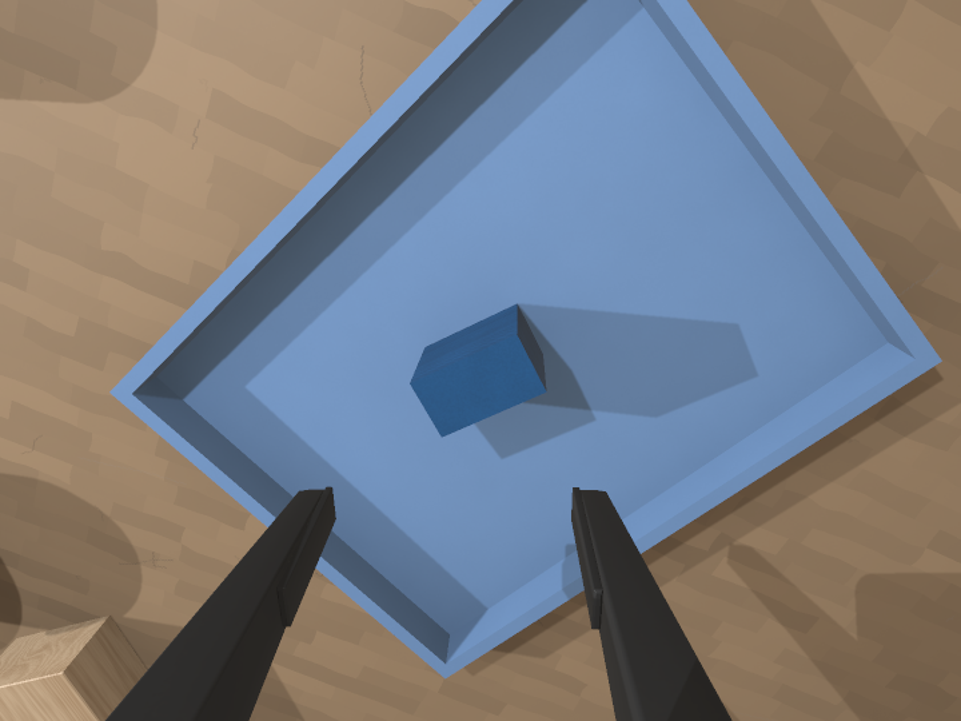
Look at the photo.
> What's the offset between my fingertips and the block at pixel (479,371), per axis of my own frame? Roughly is fine.
0 in to the right, 0 in up, 3 in forward.
> For this image, determine the depth of the tray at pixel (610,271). Roughly is fine.
Around 8 in.
> What distance is the point at (87,54) from the robot's fingertips? Roughly is fine.
Around 8 in.
> Give me the side offset to the tray, measured from the fingertips. Roughly is fine.
2 in to the right.
